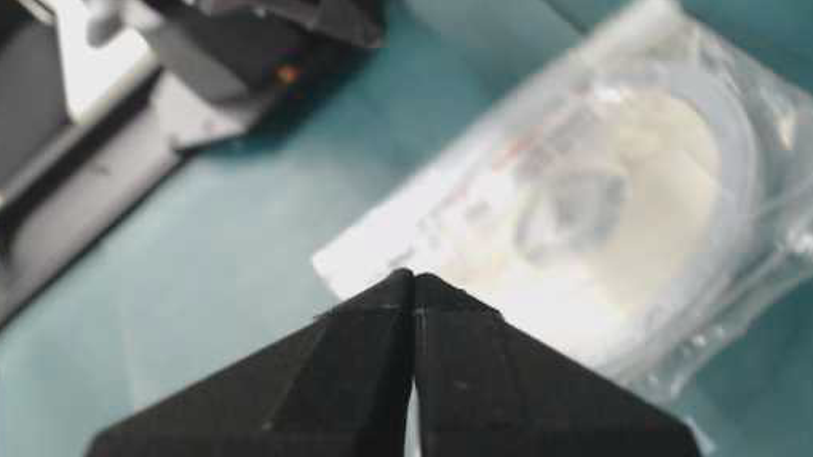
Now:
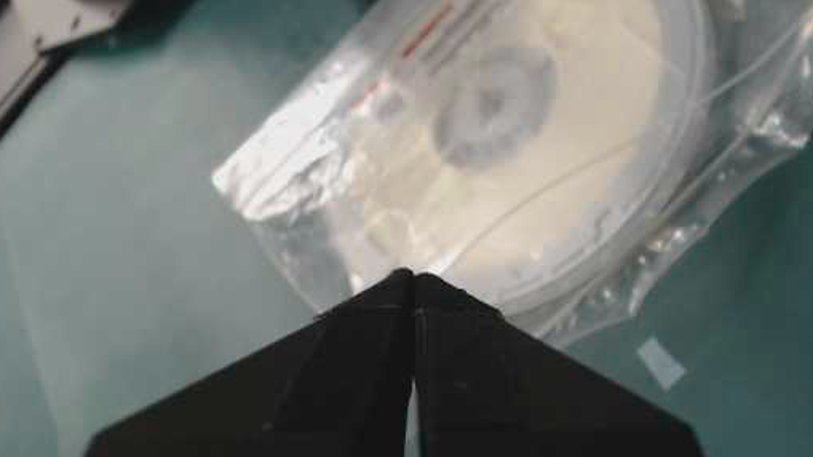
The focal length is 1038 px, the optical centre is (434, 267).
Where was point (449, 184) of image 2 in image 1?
[523, 277]
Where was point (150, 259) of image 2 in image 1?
[249, 329]
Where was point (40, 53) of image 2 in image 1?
[173, 150]
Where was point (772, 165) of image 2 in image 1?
[805, 277]
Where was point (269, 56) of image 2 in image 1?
[375, 164]
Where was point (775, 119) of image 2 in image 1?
[809, 238]
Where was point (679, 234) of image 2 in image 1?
[720, 331]
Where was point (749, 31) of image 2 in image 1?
[794, 166]
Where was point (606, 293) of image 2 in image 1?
[651, 376]
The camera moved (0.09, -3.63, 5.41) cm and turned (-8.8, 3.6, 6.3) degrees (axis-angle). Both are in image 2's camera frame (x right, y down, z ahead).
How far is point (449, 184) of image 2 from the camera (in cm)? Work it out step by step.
Match in image 1: (523, 277)
Lens distortion: small
Without the rotation = (523, 277) rotated by (8.8, -3.6, -6.3) degrees = (450, 111)
Shift in y = 111 − 184 = -73 px
Pixels from centre = 111 − 267 = -156 px
Depth = (focal length × move down − pixels from centre × move ahead) ÷ shift = (1038 × (-3.63) − (-156) × 5.41) ÷ (-73) = (-3767.94 − (-843.96)) ÷ (-73) = -2923.98 ÷ (-73) = 40.1 cm
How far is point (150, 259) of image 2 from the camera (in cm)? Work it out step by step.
Match in image 1: (249, 329)
Lens distortion: small
Without the rotation = (249, 329) rotated by (8.8, -3.6, -6.3) degrees = (180, 193)
Shift in y = 193 − 259 = -66 px
Pixels from centre = 193 − 267 = -74 px
Depth = (focal length × move down − pixels from centre × move ahead) ÷ shift = (1038 × (-3.63) − (-74) × 5.41) ÷ (-66) = (-3767.94 − (-400.34)) ÷ (-66) = -3367.6 ÷ (-66) = 51.0 cm
